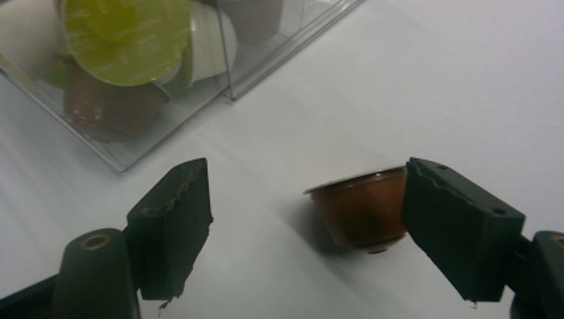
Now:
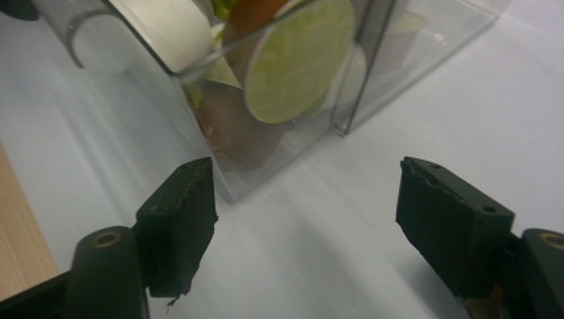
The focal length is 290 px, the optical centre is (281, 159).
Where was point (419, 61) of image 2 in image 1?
[305, 29]
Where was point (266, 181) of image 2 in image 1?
[156, 152]
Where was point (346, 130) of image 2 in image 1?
[234, 97]
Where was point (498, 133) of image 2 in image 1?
[374, 86]
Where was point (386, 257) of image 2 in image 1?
[268, 203]
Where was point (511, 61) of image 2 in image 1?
[389, 23]
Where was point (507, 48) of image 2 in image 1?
[386, 12]
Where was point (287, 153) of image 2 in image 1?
[175, 123]
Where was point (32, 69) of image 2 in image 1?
out of view
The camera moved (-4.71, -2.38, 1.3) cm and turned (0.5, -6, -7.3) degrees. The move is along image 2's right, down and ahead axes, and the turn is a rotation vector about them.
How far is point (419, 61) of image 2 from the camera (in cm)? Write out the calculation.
Match in image 1: (305, 29)
Lens distortion: small
Corrected for the turn = (305, 29) rotated by (-0.5, 6, 7.3) degrees = (352, 36)
Parallax in x = 352 - 419 = -67 px
Pixels from centre = 352 - 281 = 71 px
Depth = (focal length * move right - pixels from centre * move ahead) / parallax = (290 * (-4.71) - 71 * 1.3) / (-67) = (-1365.9 - 92.3) / (-67) = -1458.2 / (-67) = 21.8 cm
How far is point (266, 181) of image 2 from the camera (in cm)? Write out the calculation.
Match in image 1: (156, 152)
Lens distortion: small
Corrected for the turn = (156, 152) rotated by (-0.5, 6, 7.3) degrees = (192, 141)
Parallax in x = 192 - 266 = -74 px
Pixels from centre = 192 - 281 = -89 px
Depth = (focal length * move right - pixels from centre * move ahead) / parallax = (290 * (-4.71) - (-89) * 1.3) / (-74) = (-1365.9 - (-115.7)) / (-74) = -1250.2 / (-74) = 16.9 cm
